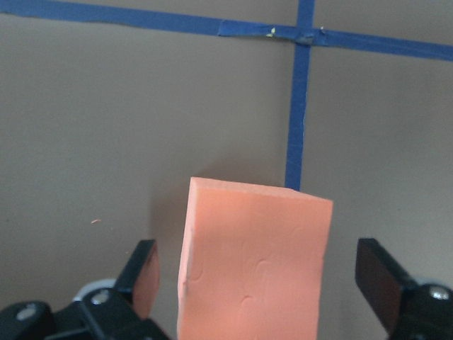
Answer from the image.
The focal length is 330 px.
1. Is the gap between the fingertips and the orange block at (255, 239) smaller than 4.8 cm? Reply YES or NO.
YES
